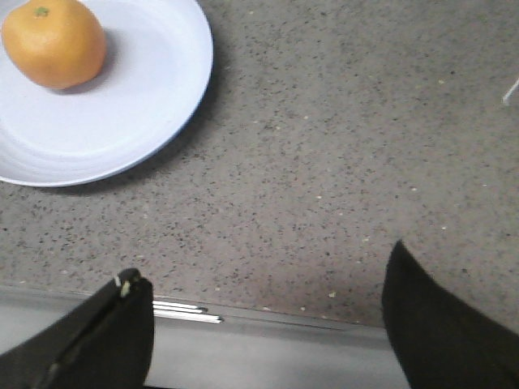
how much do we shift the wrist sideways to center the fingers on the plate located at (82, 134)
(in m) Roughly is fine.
left by 0.15
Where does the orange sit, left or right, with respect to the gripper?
left
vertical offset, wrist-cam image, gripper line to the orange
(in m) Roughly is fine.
up by 0.07
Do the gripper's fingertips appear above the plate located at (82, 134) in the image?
no
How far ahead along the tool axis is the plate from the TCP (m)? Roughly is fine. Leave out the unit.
0.22
